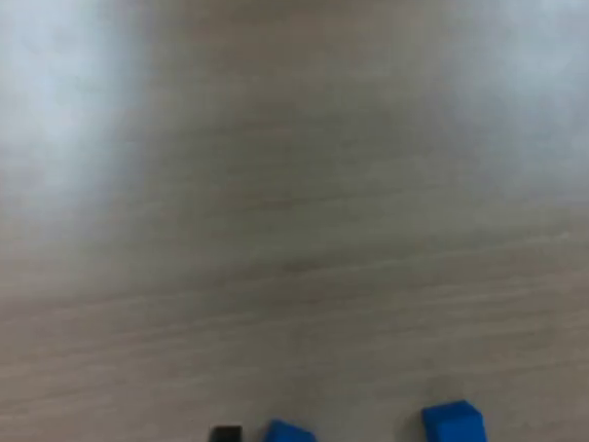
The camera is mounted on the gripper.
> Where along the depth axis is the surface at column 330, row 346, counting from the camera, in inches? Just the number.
13.5
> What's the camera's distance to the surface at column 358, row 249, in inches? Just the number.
13.6
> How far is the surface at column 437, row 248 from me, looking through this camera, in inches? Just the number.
13.9
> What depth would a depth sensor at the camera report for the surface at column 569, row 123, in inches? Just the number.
14.3
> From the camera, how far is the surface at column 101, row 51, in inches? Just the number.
12.9
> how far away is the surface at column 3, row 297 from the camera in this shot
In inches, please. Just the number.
12.7
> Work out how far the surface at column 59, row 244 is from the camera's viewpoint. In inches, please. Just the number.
12.8
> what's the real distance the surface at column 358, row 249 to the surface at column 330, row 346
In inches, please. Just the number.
2.2
